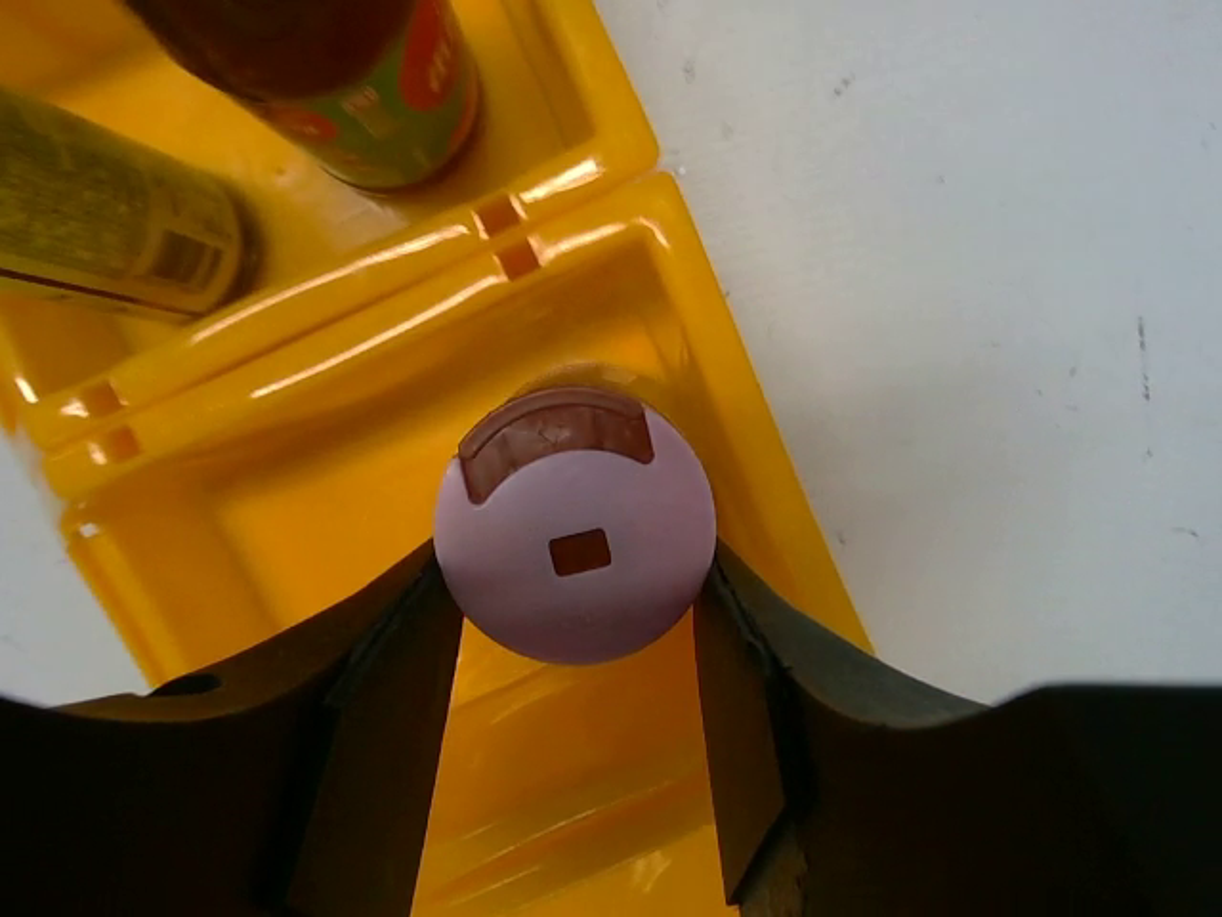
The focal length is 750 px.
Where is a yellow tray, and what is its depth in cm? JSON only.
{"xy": [566, 161], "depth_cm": 14.4}
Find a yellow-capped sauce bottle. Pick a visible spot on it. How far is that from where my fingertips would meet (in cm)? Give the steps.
Where the fingertips would meet: at (579, 553), depth ≈ 14.9 cm
Yellow-capped sauce bottle: at (117, 228), depth ≈ 15.5 cm
Forward = object depth - fingertip depth = 15.5 - 14.9 = 0.6 cm
Right of the fingertips ≈ -9.7 cm
Down from the fingertips ≈ -6.7 cm
Distance = √(forward² + right² + down²) = √(0.6² + (-9.7)² + (-6.7)²) = 11.8 cm
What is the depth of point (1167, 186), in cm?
22.4
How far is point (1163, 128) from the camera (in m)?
0.222
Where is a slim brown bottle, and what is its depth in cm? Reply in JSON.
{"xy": [367, 81], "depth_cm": 13.9}
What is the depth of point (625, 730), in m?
0.230
